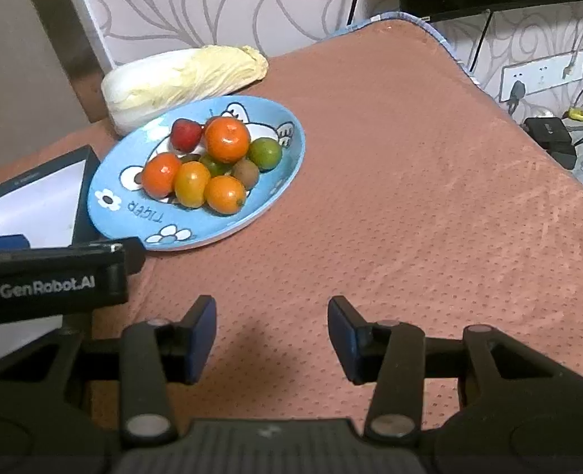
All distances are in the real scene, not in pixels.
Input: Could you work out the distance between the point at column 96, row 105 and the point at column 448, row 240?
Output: 50.3 cm.
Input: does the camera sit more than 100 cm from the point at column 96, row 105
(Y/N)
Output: N.
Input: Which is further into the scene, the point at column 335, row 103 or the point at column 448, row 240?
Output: The point at column 335, row 103.
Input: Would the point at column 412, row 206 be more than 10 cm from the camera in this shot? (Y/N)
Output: Y.
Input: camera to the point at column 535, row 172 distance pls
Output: 30.2 cm.
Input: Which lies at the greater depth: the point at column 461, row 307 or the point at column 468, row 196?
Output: The point at column 468, row 196.
